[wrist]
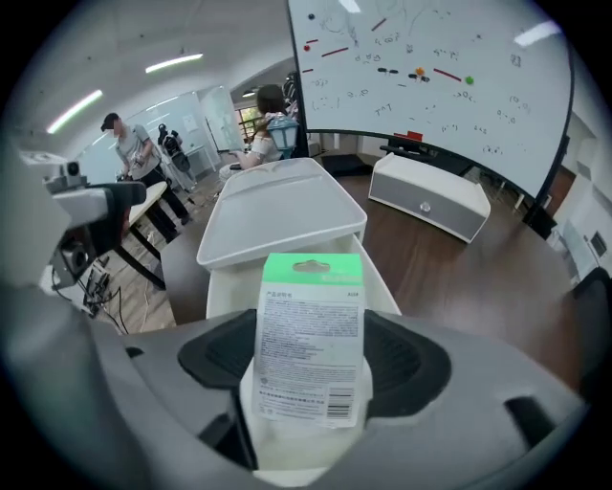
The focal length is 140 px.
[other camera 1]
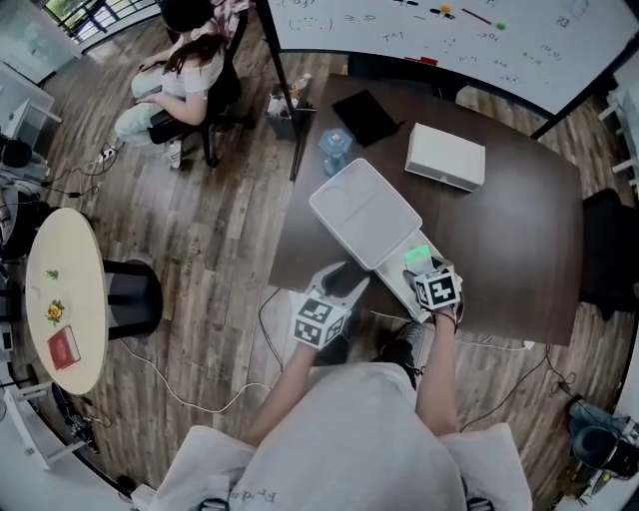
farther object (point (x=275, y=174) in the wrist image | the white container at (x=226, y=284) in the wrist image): Point (x=275, y=174) in the wrist image
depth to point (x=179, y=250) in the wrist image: 28.3 cm
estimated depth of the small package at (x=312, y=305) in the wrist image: 6.8 cm
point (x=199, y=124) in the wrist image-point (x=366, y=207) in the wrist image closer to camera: Point (x=366, y=207) in the wrist image
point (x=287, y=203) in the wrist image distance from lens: 19.6 cm
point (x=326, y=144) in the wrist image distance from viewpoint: 280.9 cm
